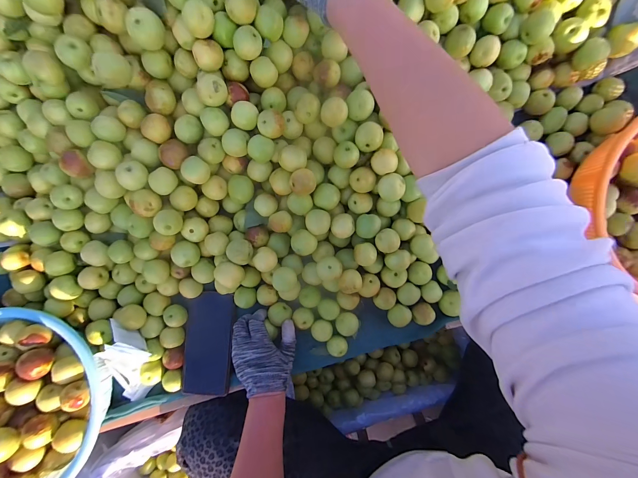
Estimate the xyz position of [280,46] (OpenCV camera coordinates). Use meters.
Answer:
(-0.051, -0.256, 0.378)

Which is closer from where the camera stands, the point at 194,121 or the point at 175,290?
the point at 194,121

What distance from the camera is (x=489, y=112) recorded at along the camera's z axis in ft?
0.75

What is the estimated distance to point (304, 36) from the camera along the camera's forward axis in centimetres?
37.9

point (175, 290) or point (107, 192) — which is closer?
point (107, 192)

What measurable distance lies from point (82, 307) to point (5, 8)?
1.320 feet

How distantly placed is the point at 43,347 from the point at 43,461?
15.4cm

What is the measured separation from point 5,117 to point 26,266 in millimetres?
220

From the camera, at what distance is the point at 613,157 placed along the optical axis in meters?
0.34

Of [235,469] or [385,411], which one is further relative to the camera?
[385,411]

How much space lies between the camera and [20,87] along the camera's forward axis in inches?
15.76

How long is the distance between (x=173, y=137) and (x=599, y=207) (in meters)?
0.56

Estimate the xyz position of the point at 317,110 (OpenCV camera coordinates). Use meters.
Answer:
(-0.002, -0.167, 0.372)

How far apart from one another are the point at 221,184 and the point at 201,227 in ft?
0.23

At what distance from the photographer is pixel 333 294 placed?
460 mm

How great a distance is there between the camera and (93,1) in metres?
0.34

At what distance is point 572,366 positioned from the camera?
0.15 meters

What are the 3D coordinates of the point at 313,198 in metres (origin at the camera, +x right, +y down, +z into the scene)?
(-0.008, -0.059, 0.418)

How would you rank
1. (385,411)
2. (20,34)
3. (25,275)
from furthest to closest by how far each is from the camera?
(385,411), (25,275), (20,34)

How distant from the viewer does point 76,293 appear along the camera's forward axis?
1.430 ft

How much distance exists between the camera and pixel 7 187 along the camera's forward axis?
444 mm

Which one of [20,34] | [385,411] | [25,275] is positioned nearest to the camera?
[20,34]

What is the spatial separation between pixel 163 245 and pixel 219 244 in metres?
0.08
